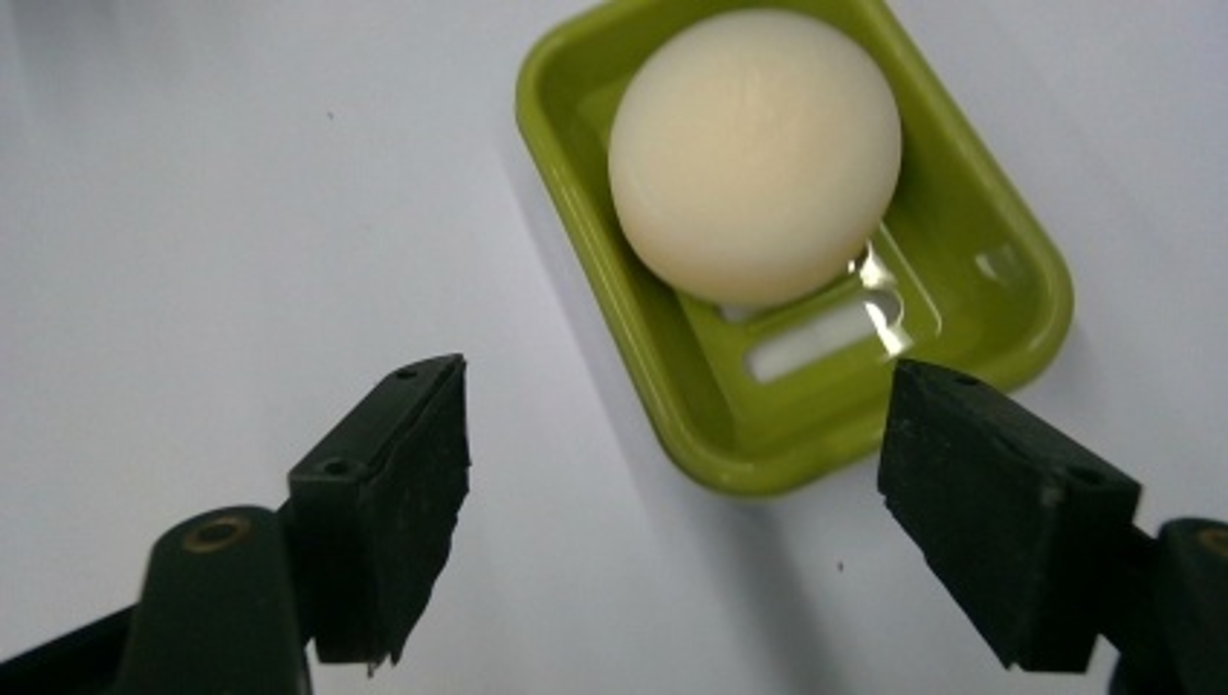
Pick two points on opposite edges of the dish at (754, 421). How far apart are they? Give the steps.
True span ≈ 9.3 cm
Edges: (595, 294), (970, 124)
Apparent span = √((970 - 595)² + (294 - 124)²) = 412 px
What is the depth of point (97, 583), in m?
0.189
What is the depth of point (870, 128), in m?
0.134
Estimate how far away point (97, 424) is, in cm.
20.2
